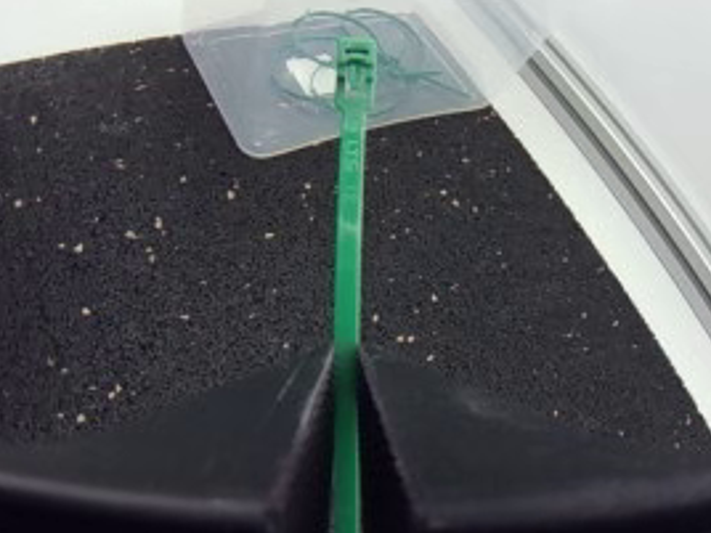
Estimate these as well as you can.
Would you say the surface at (x=9, y=364) sits under 520 millimeters away from the camera? -> yes
Along the viewing direction, how far away is the surface at (x=1, y=173)? -> 321 millimeters
How far would I have to move to get from the surface at (x=9, y=364) to the surface at (x=96, y=160) in a straight line? -> 141 millimeters
does the camera sit more than 200 millimeters from the surface at (x=423, y=141) -> yes
From the camera's viewpoint, is the surface at (x=309, y=133) closer in than the surface at (x=96, y=160)? -> no
